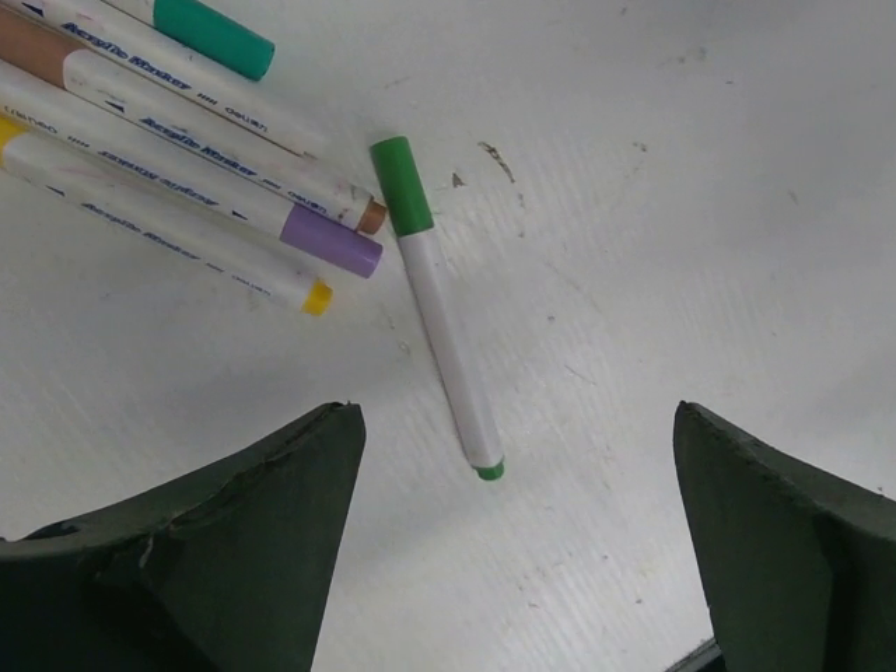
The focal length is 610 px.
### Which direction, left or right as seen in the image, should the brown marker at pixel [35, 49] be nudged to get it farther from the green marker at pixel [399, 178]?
left

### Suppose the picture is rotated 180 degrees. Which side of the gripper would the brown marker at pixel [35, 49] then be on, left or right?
right

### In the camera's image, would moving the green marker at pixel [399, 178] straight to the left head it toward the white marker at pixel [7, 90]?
yes

